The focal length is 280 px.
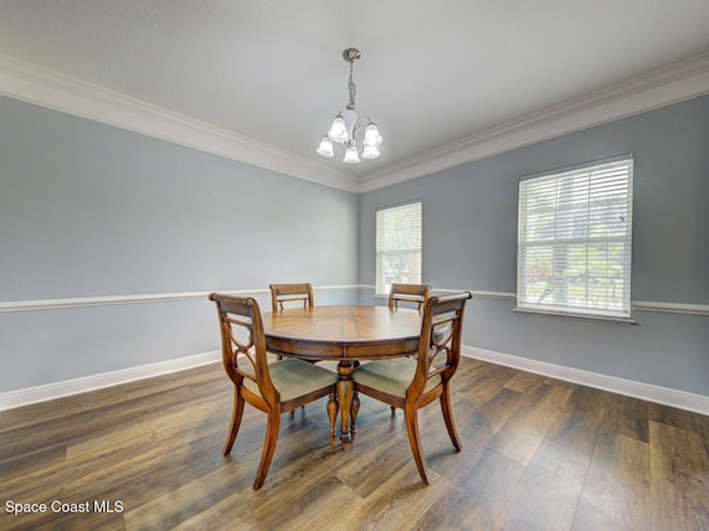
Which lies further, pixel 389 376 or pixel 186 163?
pixel 186 163

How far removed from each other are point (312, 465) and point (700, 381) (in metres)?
2.81

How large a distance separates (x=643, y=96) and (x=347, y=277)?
3635mm

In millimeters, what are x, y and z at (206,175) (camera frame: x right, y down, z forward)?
(-1591, -966, 3013)

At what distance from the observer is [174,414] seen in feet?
6.59

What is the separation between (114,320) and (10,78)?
1.94 m

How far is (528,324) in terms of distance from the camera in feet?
9.46

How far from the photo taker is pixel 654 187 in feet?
7.35

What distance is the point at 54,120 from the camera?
2.20 metres

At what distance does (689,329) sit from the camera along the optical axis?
2134 mm

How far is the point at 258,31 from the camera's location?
1.77m

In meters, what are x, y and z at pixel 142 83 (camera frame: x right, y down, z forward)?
(-1.73, -1.48, 2.28)

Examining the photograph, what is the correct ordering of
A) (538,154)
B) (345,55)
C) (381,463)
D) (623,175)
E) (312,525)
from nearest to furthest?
(312,525)
(381,463)
(345,55)
(623,175)
(538,154)

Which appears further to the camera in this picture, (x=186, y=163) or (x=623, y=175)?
(x=186, y=163)

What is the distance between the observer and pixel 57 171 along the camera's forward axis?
87.1 inches

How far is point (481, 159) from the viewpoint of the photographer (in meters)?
3.22

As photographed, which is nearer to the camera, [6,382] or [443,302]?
[443,302]

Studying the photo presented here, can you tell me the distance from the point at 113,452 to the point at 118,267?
157 centimetres

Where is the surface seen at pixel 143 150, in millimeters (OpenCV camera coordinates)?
(-1979, -1074, 2617)

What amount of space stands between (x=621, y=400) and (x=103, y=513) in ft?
11.1

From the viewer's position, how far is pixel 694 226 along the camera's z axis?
2.11 m

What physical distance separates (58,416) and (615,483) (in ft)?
11.2

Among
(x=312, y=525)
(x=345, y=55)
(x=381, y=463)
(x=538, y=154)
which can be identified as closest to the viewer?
(x=312, y=525)
